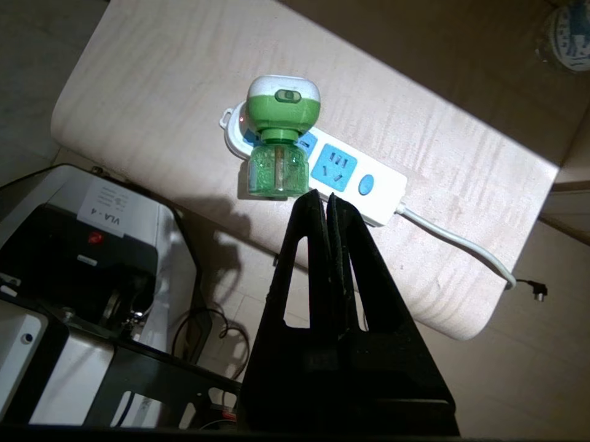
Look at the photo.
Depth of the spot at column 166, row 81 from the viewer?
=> 15.1 inches
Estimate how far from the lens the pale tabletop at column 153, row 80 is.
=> 15.1 inches
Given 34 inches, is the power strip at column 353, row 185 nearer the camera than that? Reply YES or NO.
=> YES
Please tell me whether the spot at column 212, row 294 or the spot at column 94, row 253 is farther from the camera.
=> The spot at column 212, row 294
